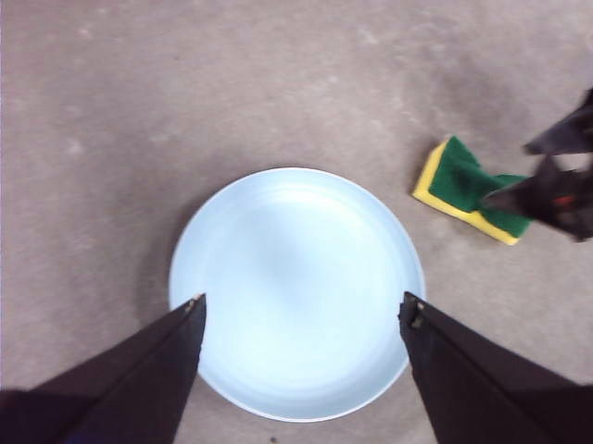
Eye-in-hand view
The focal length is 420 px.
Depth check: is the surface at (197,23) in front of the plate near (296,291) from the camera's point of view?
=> No.
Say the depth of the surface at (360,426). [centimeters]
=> 32.8
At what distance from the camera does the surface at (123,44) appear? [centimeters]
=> 42.1
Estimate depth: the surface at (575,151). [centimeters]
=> 28.7
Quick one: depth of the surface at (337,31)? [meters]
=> 0.470
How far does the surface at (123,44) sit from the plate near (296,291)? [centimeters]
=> 30.1
